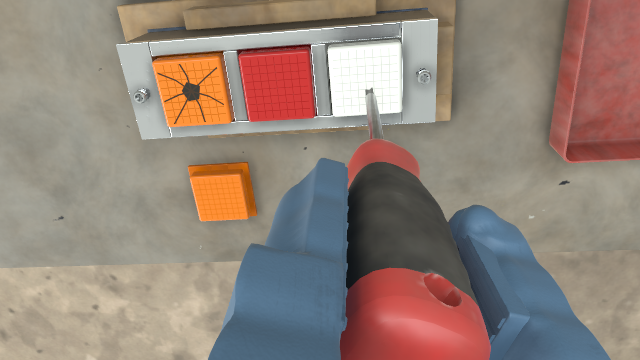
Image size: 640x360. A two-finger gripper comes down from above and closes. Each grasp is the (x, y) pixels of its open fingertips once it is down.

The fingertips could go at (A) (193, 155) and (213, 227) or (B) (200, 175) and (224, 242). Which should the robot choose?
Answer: A

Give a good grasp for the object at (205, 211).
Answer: [[187, 193], [261, 189]]

